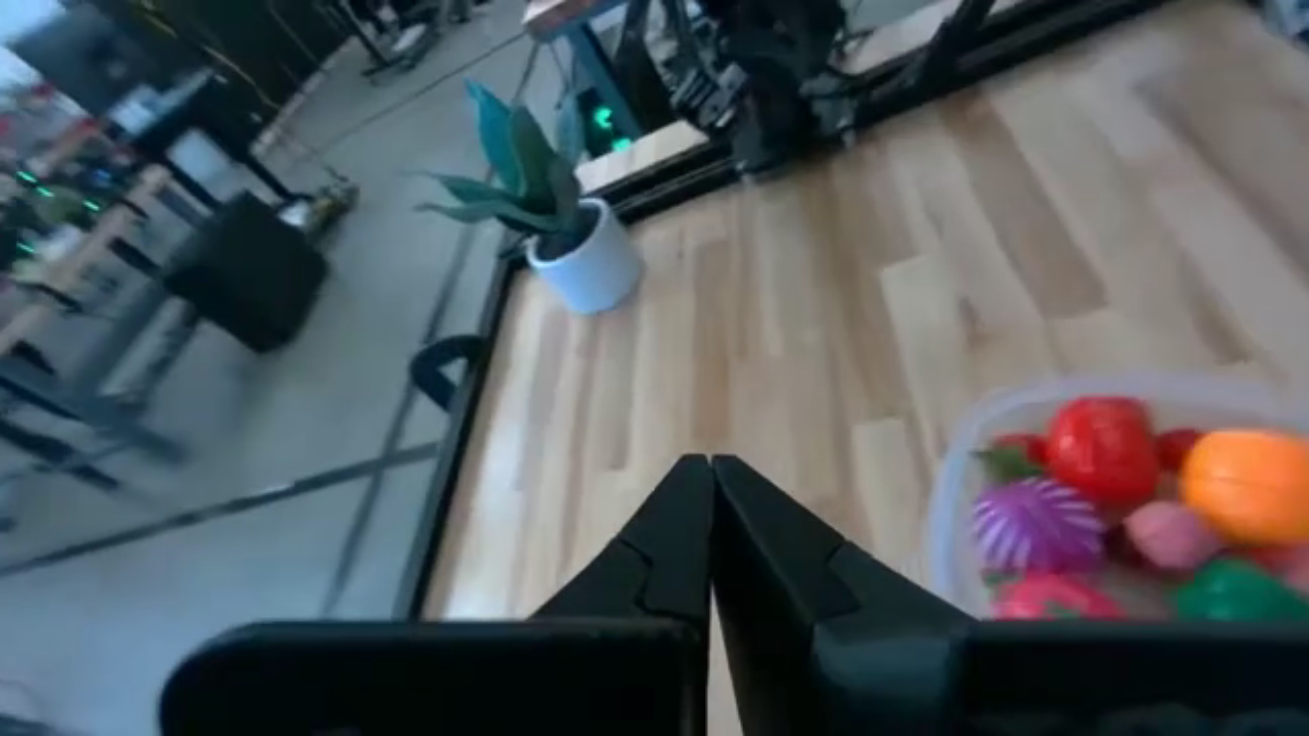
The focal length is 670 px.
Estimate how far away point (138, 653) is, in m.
2.23
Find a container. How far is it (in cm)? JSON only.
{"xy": [1201, 401], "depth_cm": 35.8}
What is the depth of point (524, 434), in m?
0.61
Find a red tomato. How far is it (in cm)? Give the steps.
Location: (1101, 438)
Edges: (1103, 397), (1103, 503)
Size in pixels = 503 - 397 = 106 px
Actual size ≈ 5.3 cm
Distance from the camera = focal length * actual size / size in pixels = 670 * 5.3 / 106 = 33.5 cm
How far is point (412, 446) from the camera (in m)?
2.27
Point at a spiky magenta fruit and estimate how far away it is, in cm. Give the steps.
Location: (1037, 528)
Edges: (1039, 479), (1039, 571)
Size in pixels = 571 - 479 = 92 px
Actual size ≈ 4.6 cm
Distance from the camera = focal length * actual size / size in pixels = 670 * 4.6 / 92 = 33.5 cm
